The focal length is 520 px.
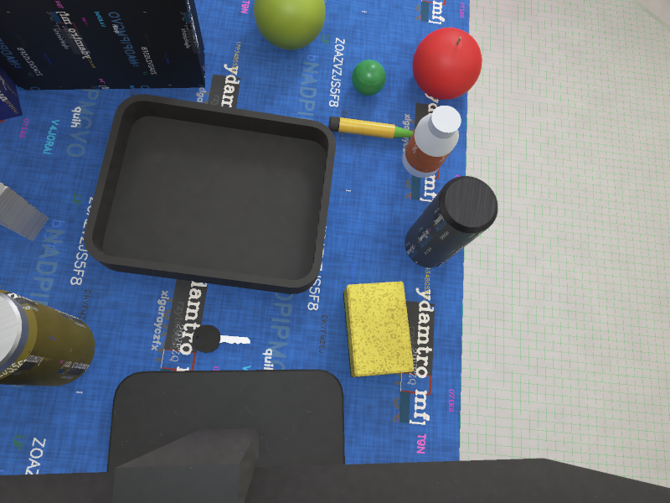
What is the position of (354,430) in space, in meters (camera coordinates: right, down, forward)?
(0.020, 0.178, 0.517)

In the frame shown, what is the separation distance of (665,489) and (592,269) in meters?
1.334

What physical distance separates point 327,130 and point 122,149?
0.720 feet

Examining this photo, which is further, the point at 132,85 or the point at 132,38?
the point at 132,85

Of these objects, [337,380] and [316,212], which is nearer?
[337,380]

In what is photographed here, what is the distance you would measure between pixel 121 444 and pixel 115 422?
0.067 ft

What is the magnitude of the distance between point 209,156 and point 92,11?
0.173m

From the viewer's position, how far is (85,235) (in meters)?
0.505

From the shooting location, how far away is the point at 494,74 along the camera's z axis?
1657 millimetres

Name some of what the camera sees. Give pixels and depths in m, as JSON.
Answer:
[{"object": "ball", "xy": [368, 77], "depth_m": 0.583}, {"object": "tray", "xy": [213, 195], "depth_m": 0.563}, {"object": "can", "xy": [451, 221], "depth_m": 0.444}, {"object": "marker", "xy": [368, 128], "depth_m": 0.590}]

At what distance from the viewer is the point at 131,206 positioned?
55.0 centimetres

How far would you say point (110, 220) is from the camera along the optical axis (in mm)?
544

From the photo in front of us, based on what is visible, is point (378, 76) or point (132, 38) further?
point (378, 76)

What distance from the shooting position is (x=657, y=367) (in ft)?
4.779

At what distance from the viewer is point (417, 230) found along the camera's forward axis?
51.9 centimetres

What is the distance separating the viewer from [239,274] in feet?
1.677

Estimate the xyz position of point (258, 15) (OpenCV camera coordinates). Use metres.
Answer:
(-0.085, -0.260, 0.575)

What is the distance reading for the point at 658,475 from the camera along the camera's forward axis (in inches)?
54.25
